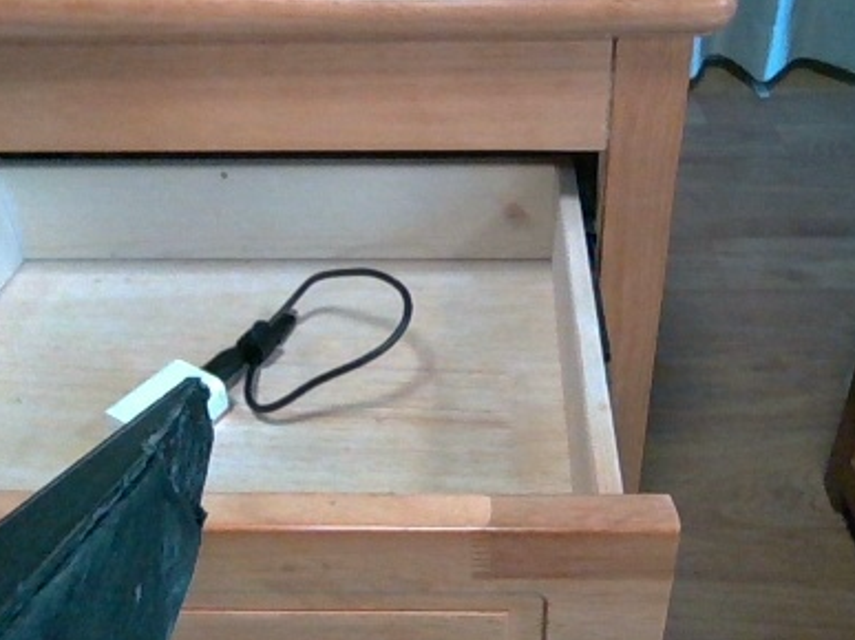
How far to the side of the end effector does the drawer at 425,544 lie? 1.0 in left
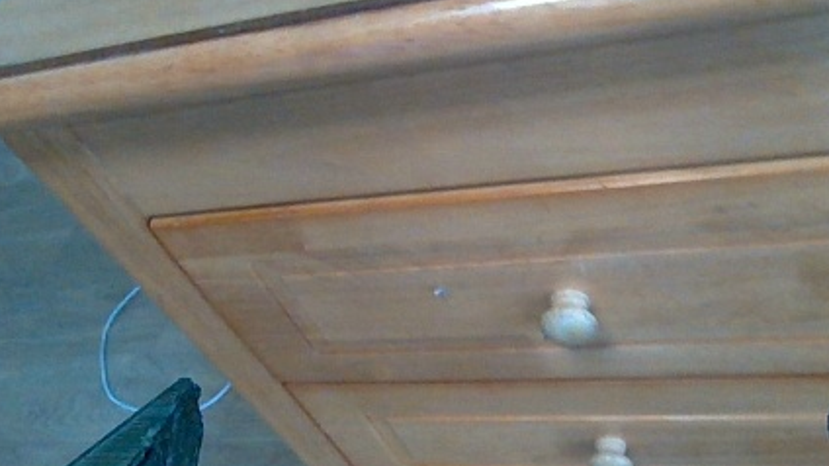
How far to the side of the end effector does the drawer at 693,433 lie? 5.2 in right
